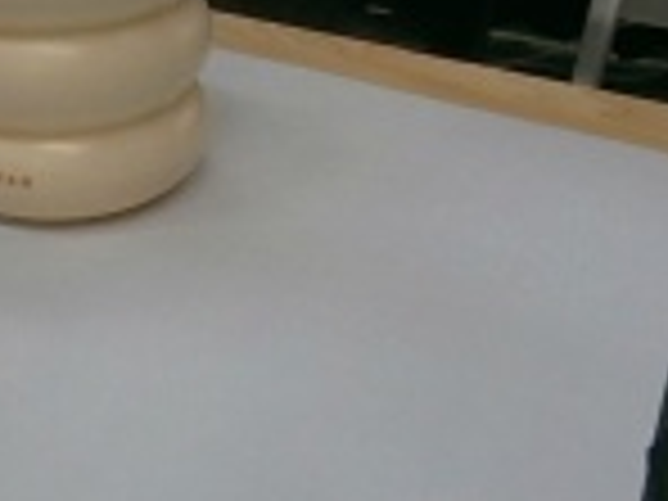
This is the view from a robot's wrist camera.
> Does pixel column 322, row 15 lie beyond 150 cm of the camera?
Yep
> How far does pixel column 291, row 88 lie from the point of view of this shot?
42.8 cm
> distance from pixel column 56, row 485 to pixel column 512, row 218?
18.7 cm
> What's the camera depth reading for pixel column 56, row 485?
21.9 cm
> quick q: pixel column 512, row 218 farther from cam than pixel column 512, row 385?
Yep
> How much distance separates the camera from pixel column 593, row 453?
25.0 cm
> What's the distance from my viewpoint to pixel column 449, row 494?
23.2 cm
